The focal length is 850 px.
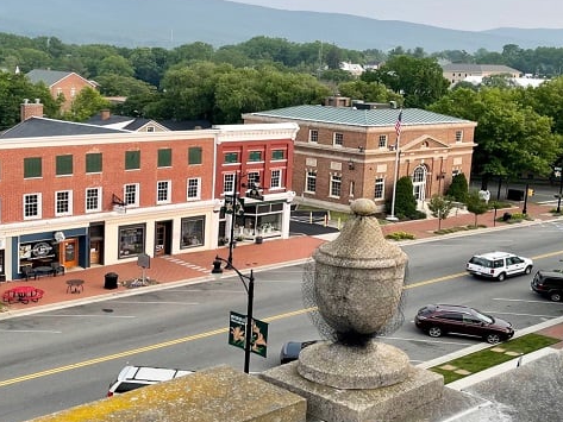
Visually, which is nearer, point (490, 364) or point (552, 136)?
point (490, 364)

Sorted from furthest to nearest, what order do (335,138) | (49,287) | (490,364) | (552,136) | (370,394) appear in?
1. (552,136)
2. (335,138)
3. (49,287)
4. (490,364)
5. (370,394)

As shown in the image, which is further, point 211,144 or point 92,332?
point 211,144

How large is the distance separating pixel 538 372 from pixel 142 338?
27.5 meters

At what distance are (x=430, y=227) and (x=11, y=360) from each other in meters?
39.2

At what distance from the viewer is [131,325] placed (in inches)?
1396

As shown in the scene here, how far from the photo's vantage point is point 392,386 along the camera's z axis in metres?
6.14

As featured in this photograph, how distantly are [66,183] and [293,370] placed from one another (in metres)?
39.2

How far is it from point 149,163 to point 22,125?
11.2 metres

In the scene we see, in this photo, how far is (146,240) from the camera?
47.8 metres

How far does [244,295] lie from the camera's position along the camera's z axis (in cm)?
4111

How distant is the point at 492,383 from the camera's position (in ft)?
23.2

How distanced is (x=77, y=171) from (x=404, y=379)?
39792 mm

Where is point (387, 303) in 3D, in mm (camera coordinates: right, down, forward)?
(739, 651, 6007)

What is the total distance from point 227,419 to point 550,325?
116 ft

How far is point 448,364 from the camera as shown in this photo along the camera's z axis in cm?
3137

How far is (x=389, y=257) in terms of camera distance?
236 inches

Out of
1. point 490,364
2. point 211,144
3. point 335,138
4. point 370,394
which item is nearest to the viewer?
point 370,394

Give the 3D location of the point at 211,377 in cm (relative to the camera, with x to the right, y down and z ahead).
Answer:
(-50, 119, 601)

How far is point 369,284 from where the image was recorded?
19.5 ft

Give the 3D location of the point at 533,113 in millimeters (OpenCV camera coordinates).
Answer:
(23477, -9117, 81130)

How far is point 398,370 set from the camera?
20.3ft

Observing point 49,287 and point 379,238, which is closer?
point 379,238
